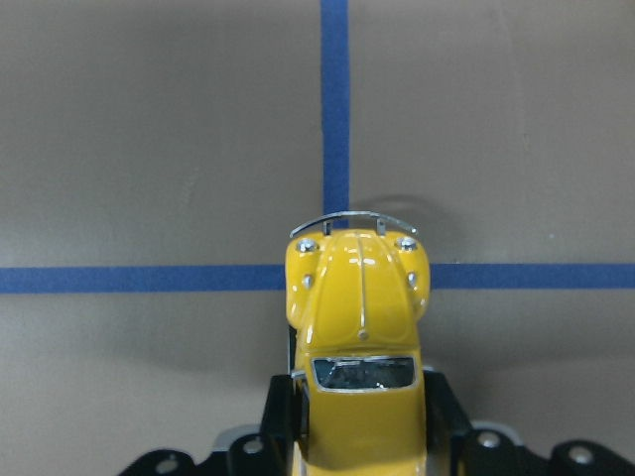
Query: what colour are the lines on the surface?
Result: the lines are blue.
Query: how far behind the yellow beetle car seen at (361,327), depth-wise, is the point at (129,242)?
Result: 36 mm
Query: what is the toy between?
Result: the two gripper fingers
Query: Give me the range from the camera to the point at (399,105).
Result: 177 mm
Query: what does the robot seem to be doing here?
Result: it seems to be gripping a toy vehicle, either picking it up or setting it down.
